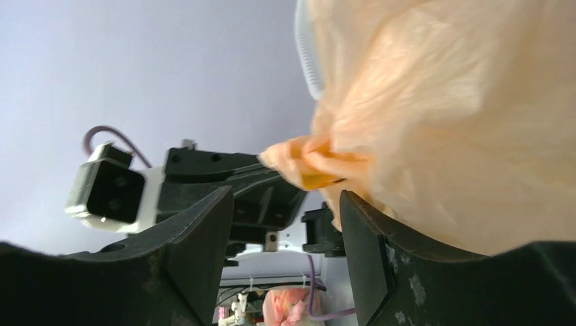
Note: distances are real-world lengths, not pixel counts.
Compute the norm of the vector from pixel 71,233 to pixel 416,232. ~834 mm
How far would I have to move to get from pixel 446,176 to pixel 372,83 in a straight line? Just about 50 mm.
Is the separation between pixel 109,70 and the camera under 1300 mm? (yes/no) Yes
